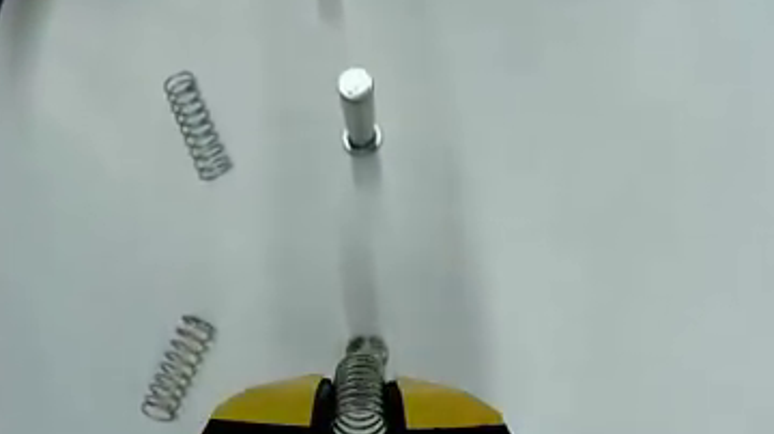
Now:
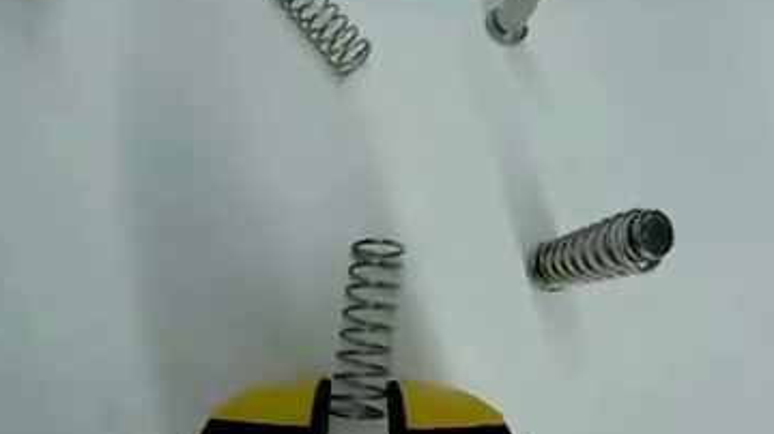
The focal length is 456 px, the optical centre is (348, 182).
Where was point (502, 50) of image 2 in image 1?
[351, 162]
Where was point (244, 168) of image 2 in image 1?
[140, 242]
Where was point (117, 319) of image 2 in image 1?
[63, 326]
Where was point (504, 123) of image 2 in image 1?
[333, 230]
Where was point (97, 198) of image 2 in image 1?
[56, 245]
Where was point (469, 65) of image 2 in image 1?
[317, 175]
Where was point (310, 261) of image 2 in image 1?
[173, 313]
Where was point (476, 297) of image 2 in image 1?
[279, 363]
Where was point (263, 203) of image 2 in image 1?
[149, 268]
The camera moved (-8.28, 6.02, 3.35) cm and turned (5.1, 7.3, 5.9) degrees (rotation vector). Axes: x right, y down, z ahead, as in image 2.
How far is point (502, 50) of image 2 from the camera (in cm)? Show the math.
Same point in image 1: (351, 162)
Lens distortion: too large to triangulate
Estimated depth ≈ 16.4 cm
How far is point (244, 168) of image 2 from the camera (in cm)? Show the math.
Same point in image 1: (140, 242)
Lens distortion: too large to triangulate
Estimated depth ≈ 14.6 cm
